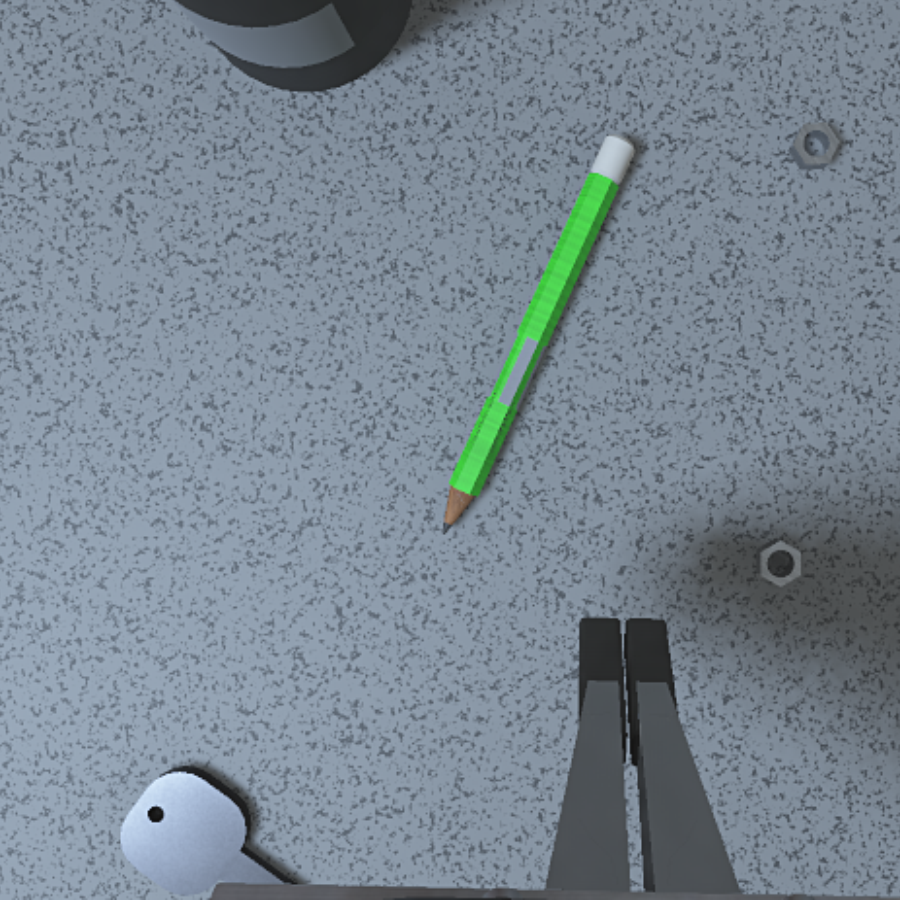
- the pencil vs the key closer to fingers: the pencil
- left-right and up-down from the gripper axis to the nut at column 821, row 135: 49 mm to the right and 82 mm up
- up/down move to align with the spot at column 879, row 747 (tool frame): 55 mm down
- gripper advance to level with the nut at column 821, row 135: 84 mm
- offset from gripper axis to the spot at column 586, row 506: 7 mm to the left and 0 mm up
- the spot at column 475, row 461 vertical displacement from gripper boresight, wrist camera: 14 mm up
